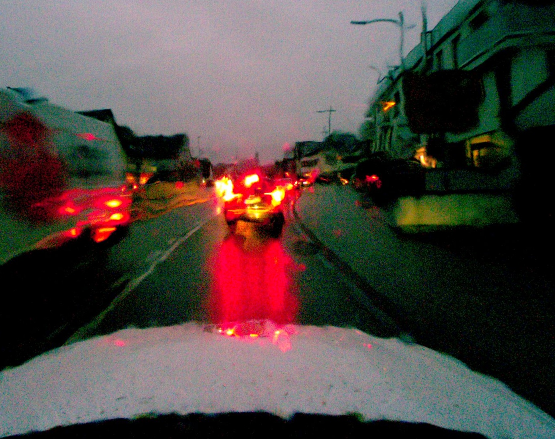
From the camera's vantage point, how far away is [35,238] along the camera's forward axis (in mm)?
4018

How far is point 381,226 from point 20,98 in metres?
9.22

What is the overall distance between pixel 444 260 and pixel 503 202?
4.19 m

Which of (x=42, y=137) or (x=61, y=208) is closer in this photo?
(x=42, y=137)

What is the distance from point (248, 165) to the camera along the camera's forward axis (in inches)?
448

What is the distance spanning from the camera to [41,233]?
414 centimetres

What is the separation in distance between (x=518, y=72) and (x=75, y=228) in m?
19.5

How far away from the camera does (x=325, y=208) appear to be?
18.2 meters

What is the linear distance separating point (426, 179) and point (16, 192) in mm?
17106

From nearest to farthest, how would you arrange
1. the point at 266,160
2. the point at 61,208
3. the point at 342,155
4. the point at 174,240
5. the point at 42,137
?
1. the point at 42,137
2. the point at 61,208
3. the point at 174,240
4. the point at 266,160
5. the point at 342,155

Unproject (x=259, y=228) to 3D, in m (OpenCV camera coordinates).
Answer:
(-0.56, 0.23, 11.49)

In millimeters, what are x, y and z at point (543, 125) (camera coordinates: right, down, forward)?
(5670, -2049, 8971)

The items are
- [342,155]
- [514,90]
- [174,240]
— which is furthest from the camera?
[342,155]

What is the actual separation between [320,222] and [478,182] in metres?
8.77

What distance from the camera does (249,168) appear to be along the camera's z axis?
37.3ft

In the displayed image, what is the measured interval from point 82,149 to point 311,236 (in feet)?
21.0

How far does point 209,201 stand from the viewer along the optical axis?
11354 millimetres

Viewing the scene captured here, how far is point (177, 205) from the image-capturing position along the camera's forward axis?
22126 millimetres

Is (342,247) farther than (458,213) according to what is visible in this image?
No

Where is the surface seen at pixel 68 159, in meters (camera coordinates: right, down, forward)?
(-2.86, -0.80, 4.94)

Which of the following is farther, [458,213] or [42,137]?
[458,213]

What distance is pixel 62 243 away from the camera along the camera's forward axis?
14.9 feet

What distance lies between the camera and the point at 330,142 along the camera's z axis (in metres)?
42.2
